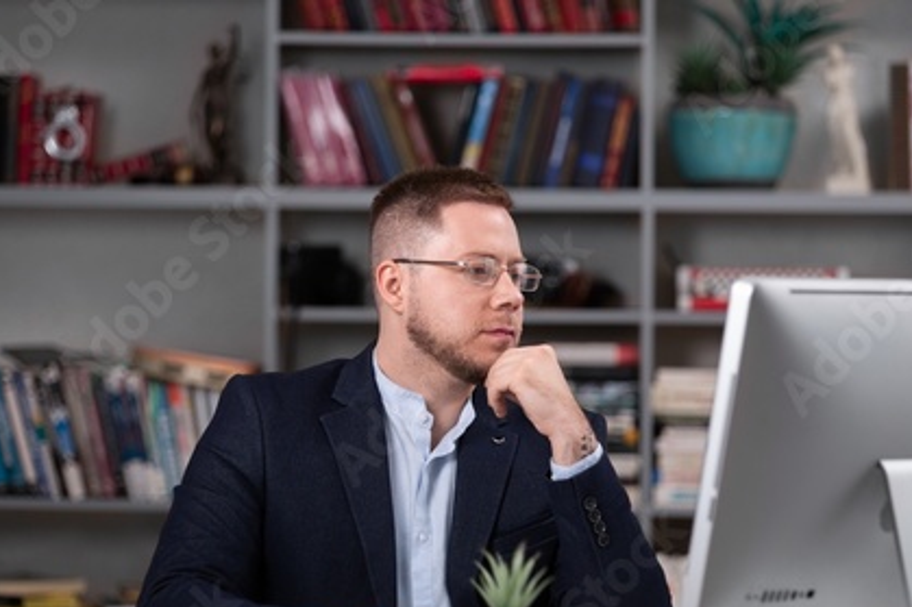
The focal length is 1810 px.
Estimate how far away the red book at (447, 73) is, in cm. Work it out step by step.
Edge pixels: (402, 74), (503, 73)
True span ≈ 23.8 cm
Span in the image = sqrt((503 - 402)^2 + (74 - 73)^2) = 101 px
Distance = focal length * true span / span in the image = 1810 * 23.8 / 101 = 426.5 cm
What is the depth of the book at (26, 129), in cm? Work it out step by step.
Edge pixels: (29, 74), (25, 184)
True span ≈ 26.3 cm
Span in the image = sqrt((29 - 25)^2 + (184 - 74)^2) = 110 px
Distance = focal length * true span / span in the image = 1810 * 26.3 / 110 = 432.8 cm
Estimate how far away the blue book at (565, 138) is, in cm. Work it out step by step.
Edge pixels: (577, 77), (550, 187)
True span ≈ 26.6 cm
Span in the image = sqrt((577 - 550)^2 + (187 - 77)^2) = 113 px
Distance = focal length * true span / span in the image = 1810 * 26.6 / 113 = 426.1 cm
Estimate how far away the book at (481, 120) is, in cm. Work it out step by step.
Edge pixels: (494, 71), (467, 168)
True span ≈ 23.6 cm
Span in the image = sqrt((494 - 467)^2 + (168 - 71)^2) = 101 px
Distance = focal length * true span / span in the image = 1810 * 23.6 / 101 = 422.9 cm
